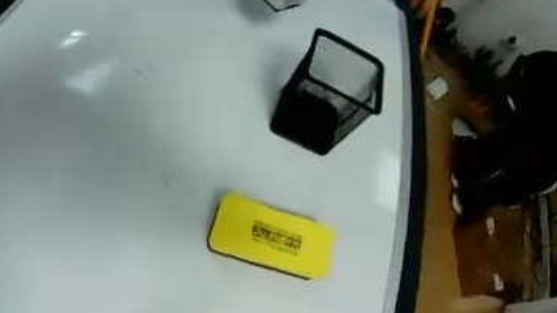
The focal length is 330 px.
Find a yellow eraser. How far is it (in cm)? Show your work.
Position in the image: (252, 231)
Endpoints: (216, 218), (331, 257)
Apparent span = sqrt((331 - 216)^2 + (257 - 218)^2) = 121 px
True span: about 11.0 cm
Distance = focal length * true span / apparent span = 330 * 11.0 / 121 = 30.0 cm
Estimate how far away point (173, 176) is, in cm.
30.2
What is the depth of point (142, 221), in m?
0.28
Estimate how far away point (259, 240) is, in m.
0.28
